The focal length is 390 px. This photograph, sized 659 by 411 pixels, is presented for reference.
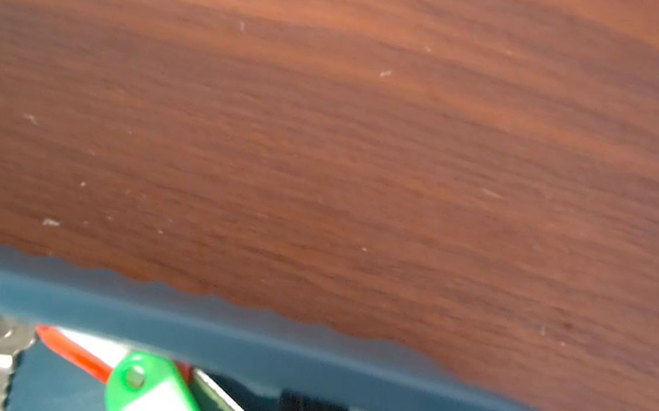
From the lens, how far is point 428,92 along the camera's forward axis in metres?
0.131

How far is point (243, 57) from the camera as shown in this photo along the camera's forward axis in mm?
128

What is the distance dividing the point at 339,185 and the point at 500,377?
0.236 feet

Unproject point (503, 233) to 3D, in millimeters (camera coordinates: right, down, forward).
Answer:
(53, 8, 130)

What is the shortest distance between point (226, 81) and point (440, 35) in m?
0.072

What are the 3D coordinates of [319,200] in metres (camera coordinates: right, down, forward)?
(-0.004, -0.002, 0.126)

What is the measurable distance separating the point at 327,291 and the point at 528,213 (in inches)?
2.61

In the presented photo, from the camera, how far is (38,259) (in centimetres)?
11.8

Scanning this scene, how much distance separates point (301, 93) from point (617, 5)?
10.7 centimetres

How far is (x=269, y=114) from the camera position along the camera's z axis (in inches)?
5.00

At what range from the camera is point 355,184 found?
5.02 inches

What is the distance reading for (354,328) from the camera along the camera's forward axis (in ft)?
0.409

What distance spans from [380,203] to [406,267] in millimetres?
20

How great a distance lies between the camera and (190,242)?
0.123 meters

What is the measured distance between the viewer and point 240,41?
0.128m

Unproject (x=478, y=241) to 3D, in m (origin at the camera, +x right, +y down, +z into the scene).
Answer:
(0.045, 0.010, 0.129)

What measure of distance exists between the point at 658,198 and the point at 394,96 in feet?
0.283

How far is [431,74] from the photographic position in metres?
0.131
